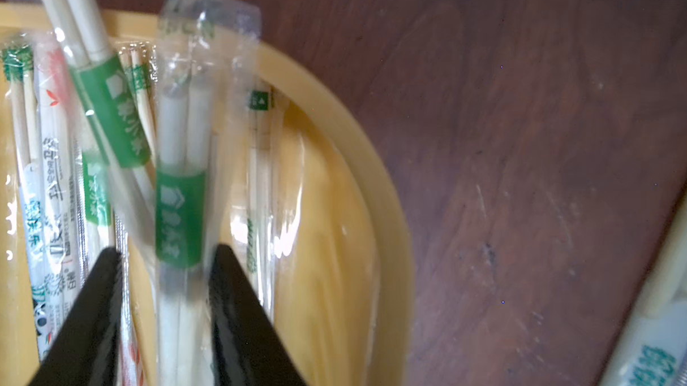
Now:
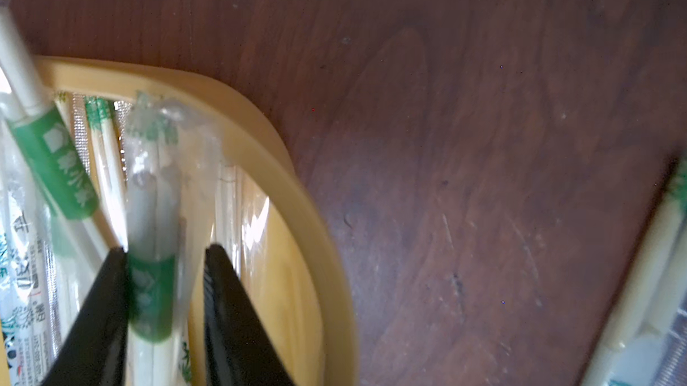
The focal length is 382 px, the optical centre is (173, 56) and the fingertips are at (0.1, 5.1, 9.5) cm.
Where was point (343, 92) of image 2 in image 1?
[379, 64]
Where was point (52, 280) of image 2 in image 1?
[85, 246]
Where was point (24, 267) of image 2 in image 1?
[57, 235]
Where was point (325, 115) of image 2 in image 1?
[360, 86]
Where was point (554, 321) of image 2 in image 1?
[587, 290]
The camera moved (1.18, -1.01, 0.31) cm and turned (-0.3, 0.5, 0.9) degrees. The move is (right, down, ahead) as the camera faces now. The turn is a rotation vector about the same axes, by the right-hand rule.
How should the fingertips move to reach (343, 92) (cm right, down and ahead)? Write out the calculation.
Match in image 1: (379, 64)
Lens distortion: small
With the camera's turn undone = (379, 64) rotated by (0.3, -0.5, -0.9) degrees = (375, 59)
Parallax in y = 59 − 92 = -33 px
Pixels from centre = 59 − 56 = 3 px
Depth = (focal length × move down − pixels from centre × move ahead) ÷ parallax = (382 × (-1.01) − 3 × 0.31) ÷ (-33) = (-385.82 − 0.93) ÷ (-33) = -386.75 ÷ (-33) = 11.7 cm
Right of the camera = (x − centre x) × depth ÷ focal length = (343 − 173) × 11.7 ÷ 382 = 5.2 cm
Down from the camera = (y − centre y) × depth ÷ focal length = (92 − 56) × 11.7 ÷ 382 = 1.1 cm
From the fingertips = (right, down, depth) − fingertips = (5.2, 1.1, 11.7) − (0.1, 5.1, 9.5) = (5.1, -4.0, 2.2) cm
Between the fingers? no
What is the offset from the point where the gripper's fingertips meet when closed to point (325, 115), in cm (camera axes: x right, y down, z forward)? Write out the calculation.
Match in image 1: (360, 86)
Lens distortion: small
With the camera's turn undone = (360, 86) rotated by (0.3, -0.5, -0.9) degrees = (356, 81)
Parallax in y = 81 − 115 = -34 px
Pixels from centre = 81 − 56 = 25 px
Depth = (focal length × move down − pixels from centre × move ahead) ÷ parallax = (382 × (-1.01) − 25 × 0.31) ÷ (-34) = (-385.82 − 7.75) ÷ (-34) = -393.57 ÷ (-34) = 11.6 cm
Right of the camera = (x − centre x) × depth ÷ focal length = (325 − 173) × 11.6 ÷ 382 = 4.6 cm
Down from the camera = (y − centre y) × depth ÷ focal length = (115 − 56) × 11.6 ÷ 382 = 1.8 cm
From the fingertips = (right, down, depth) − fingertips = (4.6, 1.8, 11.6) − (0.1, 5.1, 9.5) = (4.5, -3.3, 2.1) cm
Between the fingers? no
